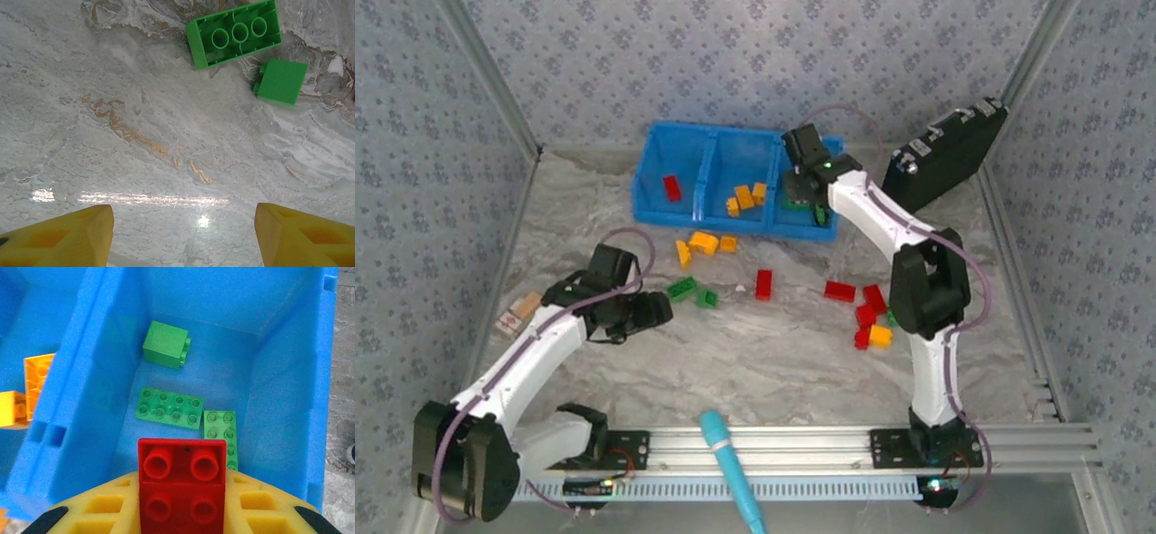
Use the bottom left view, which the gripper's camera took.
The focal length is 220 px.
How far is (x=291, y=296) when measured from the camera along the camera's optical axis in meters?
0.19

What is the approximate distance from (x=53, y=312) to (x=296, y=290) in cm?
25.3

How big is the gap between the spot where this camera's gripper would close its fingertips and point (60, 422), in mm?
74

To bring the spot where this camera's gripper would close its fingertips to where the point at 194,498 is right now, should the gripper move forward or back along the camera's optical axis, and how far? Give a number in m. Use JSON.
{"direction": "back", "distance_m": 0.020}

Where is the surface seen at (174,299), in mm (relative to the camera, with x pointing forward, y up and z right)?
(226, 106, -3)

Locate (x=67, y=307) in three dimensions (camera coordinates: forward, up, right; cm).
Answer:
(25.0, 10.9, -12.8)

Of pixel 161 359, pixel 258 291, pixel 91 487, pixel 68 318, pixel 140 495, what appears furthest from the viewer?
pixel 68 318

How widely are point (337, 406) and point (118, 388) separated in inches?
9.46

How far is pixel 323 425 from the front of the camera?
124 millimetres

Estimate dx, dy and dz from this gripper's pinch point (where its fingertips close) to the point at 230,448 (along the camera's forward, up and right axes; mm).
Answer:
(112, -10, 48)

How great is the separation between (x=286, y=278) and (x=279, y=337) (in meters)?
0.05

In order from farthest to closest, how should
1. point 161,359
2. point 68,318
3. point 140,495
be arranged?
point 68,318, point 161,359, point 140,495

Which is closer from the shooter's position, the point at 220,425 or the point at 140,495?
the point at 140,495

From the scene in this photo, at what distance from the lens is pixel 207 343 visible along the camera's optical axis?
249mm

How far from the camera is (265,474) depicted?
0.16 metres

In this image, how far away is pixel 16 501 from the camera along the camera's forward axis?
0.12 m

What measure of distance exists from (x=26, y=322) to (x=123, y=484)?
25.4cm

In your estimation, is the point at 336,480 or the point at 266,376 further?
the point at 336,480

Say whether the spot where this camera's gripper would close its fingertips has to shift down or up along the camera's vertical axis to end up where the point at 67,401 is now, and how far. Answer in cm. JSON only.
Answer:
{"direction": "up", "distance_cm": 3.5}

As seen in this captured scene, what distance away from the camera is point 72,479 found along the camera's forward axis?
134 mm

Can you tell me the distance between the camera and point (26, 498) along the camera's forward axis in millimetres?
112

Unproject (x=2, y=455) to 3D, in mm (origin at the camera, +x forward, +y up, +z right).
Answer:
(214, -55, -175)

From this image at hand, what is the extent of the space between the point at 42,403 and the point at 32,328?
175mm

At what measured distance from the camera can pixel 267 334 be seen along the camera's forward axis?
226 millimetres

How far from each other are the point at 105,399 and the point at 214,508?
4.69 inches

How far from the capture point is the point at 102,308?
0.13 metres

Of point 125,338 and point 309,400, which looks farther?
point 125,338
